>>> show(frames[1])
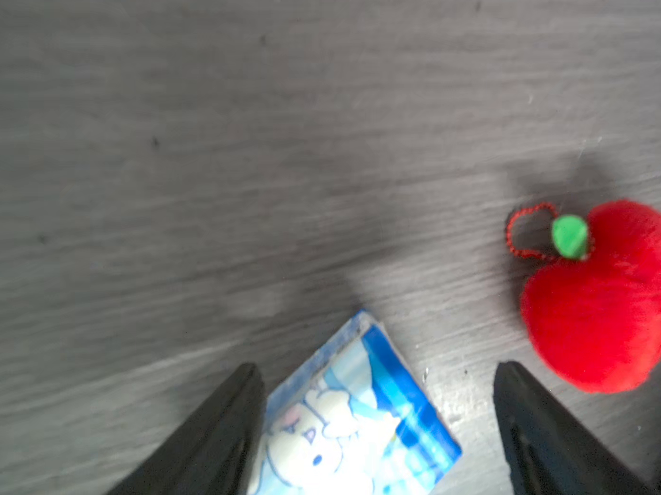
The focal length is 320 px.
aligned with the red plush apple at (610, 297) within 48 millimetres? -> No.
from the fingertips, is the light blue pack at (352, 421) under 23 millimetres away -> Yes.
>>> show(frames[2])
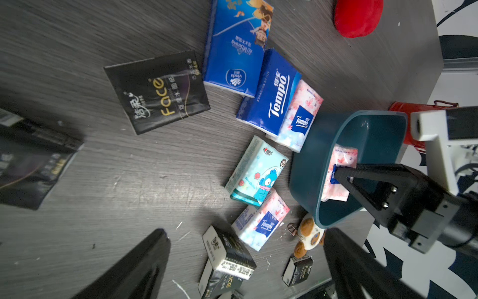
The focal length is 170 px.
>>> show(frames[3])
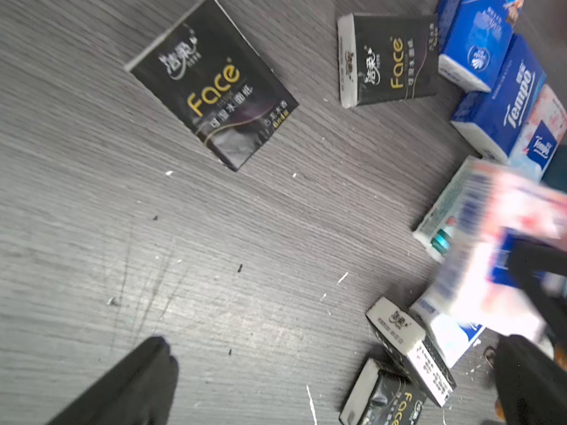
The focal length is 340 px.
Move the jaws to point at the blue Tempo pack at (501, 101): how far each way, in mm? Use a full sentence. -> In the wrist camera view, aligning the jaws with the blue Tempo pack at (501, 101) takes a move of 123 millimetres right and 15 millimetres up.
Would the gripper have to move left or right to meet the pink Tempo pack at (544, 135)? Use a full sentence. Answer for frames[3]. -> To center on the pink Tempo pack at (544, 135), the arm must translate right.
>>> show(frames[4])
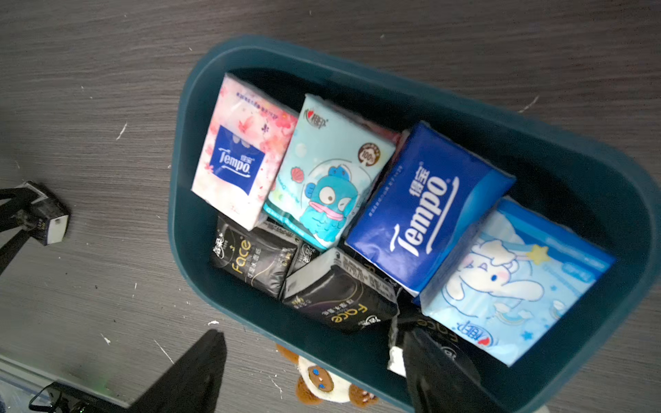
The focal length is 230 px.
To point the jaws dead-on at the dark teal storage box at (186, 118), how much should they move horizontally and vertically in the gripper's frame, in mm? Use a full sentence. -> In the wrist camera view, aligning the jaws with the dark teal storage box at (186, 118) takes a move of 80 millimetres left and 71 millimetres up.
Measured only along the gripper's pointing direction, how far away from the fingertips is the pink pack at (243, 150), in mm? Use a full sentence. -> The along-axis distance from the fingertips to the pink pack at (243, 150) works out to 71 millimetres.
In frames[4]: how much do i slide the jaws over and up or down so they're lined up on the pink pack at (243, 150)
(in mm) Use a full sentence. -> Aligning the claw with the pink pack at (243, 150) in the gripper's frame takes 46 millimetres left and 55 millimetres up.
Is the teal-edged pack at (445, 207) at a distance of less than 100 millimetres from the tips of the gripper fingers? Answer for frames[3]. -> No.
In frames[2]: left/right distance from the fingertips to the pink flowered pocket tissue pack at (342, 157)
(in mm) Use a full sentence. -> Taken left-right from the claw, the pink flowered pocket tissue pack at (342, 157) is located 132 millimetres right.
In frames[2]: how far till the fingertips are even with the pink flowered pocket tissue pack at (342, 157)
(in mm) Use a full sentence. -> Moving straight along its axis, the tool tip reaches the level of the pink flowered pocket tissue pack at (342, 157) after 128 millimetres.
